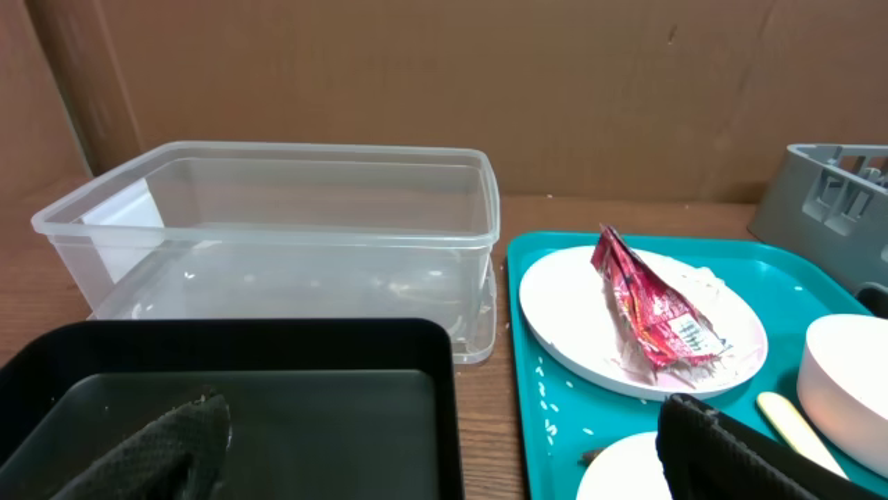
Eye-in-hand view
How much further along its pointing direction must the tool tip go to reach the level of the teal tray at (541, 404) in centimeters? -> roughly 15.4 cm
The teal tray at (541, 404): left or right of the hand? -> right
